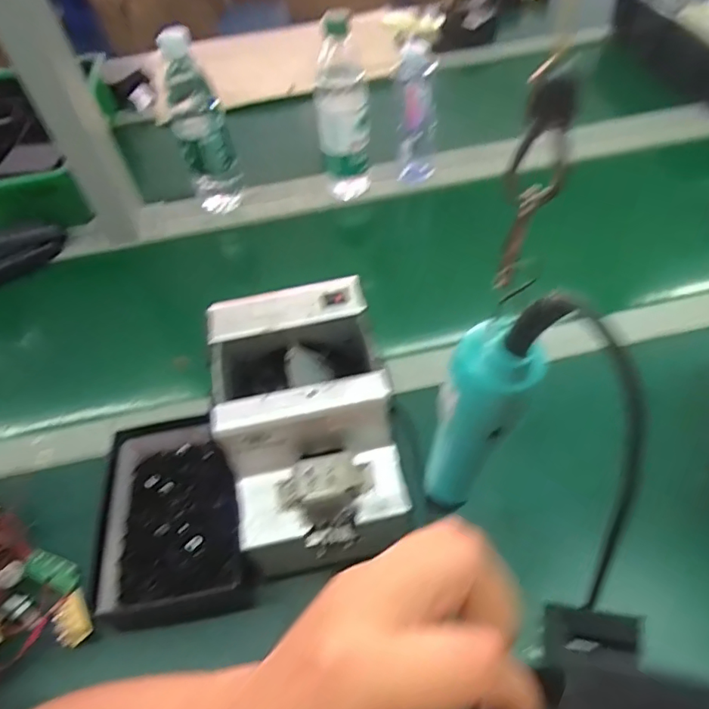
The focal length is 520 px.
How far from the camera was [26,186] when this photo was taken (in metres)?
0.73

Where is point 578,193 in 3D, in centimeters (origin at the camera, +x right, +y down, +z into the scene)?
(35.0, -25.1, 81.8)

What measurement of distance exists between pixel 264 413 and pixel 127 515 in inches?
7.97

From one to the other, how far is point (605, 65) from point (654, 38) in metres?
0.26

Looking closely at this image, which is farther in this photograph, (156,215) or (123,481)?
(156,215)

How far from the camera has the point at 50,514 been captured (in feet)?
1.59

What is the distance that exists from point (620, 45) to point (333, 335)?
1.04 metres

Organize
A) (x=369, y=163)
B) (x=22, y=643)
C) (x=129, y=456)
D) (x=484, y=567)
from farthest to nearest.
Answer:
1. (x=369, y=163)
2. (x=129, y=456)
3. (x=22, y=643)
4. (x=484, y=567)

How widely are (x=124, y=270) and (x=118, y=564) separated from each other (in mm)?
533

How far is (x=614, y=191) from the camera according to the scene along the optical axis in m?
0.81

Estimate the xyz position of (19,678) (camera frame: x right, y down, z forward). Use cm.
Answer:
(-25.2, 24.4, 39.4)

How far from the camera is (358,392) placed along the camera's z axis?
365 mm

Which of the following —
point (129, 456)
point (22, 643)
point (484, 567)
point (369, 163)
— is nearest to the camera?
point (484, 567)

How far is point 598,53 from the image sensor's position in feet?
3.70

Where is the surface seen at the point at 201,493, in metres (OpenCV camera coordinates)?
(-0.139, 0.127, 0.477)

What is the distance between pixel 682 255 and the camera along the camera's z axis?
2.669ft

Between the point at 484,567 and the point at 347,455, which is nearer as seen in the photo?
the point at 484,567

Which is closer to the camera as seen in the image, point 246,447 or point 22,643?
point 246,447

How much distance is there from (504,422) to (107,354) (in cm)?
100.7

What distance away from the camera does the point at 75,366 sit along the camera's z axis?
1072mm

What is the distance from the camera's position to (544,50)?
1101mm

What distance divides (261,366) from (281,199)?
451 millimetres

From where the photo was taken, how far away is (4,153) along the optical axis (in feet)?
2.60
